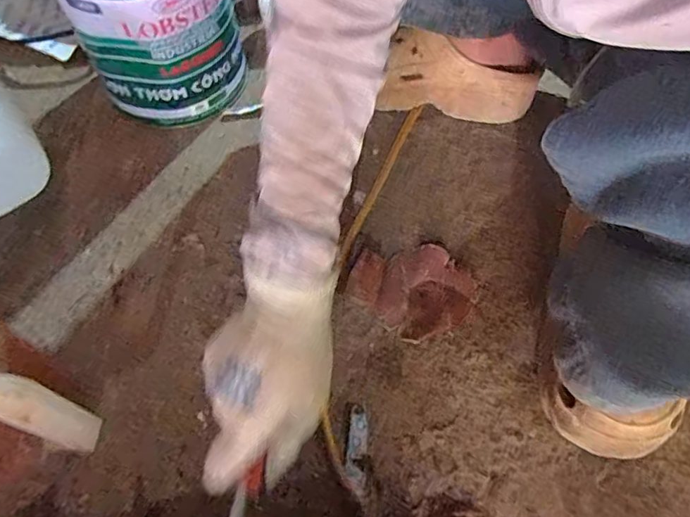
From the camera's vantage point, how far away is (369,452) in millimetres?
476

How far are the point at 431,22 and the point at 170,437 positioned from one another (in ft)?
1.462

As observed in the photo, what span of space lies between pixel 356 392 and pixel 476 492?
0.413ft

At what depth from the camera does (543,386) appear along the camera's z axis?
49.2 centimetres

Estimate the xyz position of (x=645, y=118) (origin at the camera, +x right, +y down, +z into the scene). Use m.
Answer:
(0.120, -0.056, 0.206)

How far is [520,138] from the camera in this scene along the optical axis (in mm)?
611

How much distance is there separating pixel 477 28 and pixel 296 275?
328mm

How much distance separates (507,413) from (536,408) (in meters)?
0.027

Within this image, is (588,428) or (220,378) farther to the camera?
(588,428)

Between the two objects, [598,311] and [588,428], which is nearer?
[598,311]

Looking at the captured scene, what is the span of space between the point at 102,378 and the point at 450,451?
308 millimetres

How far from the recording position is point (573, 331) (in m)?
0.378

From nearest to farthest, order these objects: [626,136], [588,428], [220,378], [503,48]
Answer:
[626,136]
[220,378]
[588,428]
[503,48]

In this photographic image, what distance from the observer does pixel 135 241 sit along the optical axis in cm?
55.3

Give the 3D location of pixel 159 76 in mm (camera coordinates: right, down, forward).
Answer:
(-183, -182, 526)

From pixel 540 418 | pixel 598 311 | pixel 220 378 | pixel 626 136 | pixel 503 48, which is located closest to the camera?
pixel 626 136

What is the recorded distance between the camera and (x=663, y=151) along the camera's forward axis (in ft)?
0.655

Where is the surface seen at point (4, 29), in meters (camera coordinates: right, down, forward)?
(-0.427, -0.290, 0.669)

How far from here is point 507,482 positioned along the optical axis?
1.541 feet

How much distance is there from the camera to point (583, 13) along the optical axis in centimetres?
18.7

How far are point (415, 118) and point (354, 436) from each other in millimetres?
348

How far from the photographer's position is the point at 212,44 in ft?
1.754

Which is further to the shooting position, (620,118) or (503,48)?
(503,48)
